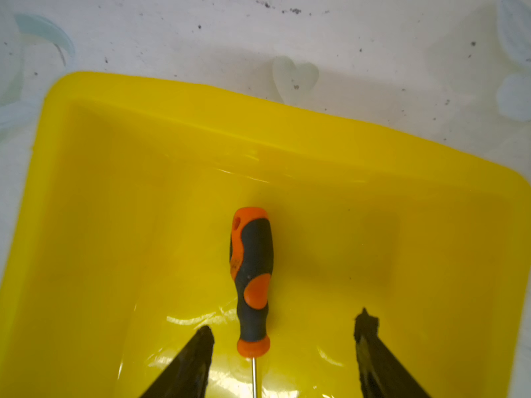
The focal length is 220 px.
- the orange-and-black handle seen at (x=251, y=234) L-R distance from jaws: left: 1.6 cm
- the thin shaft L-R distance from jaws: left: 1.8 cm
- the orange-and-black handle forward distance from tips along the approach axis: 3.8 cm
- the thin shaft approach depth from the fingertips: 1.9 cm
